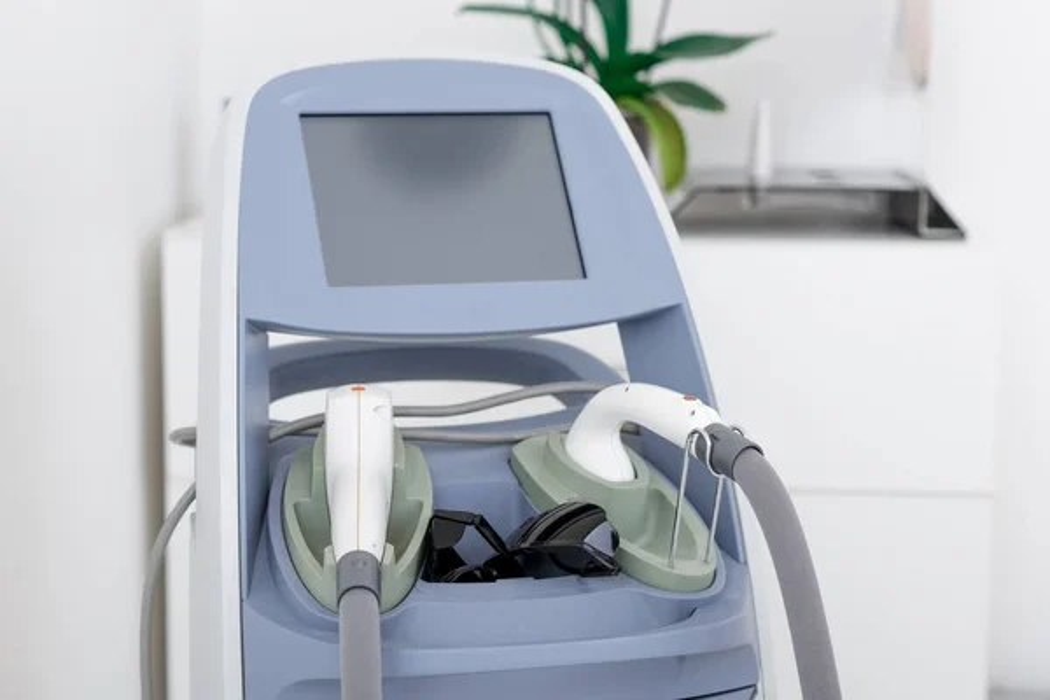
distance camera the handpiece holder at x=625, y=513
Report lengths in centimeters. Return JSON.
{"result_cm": 163.0}
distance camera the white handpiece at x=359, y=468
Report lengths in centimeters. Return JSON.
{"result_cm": 152.9}
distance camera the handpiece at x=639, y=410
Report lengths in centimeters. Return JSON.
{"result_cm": 157.6}
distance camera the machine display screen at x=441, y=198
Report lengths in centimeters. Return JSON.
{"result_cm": 172.8}
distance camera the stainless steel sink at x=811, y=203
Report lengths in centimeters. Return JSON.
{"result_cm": 239.2}
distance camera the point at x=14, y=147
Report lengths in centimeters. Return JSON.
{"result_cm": 184.5}
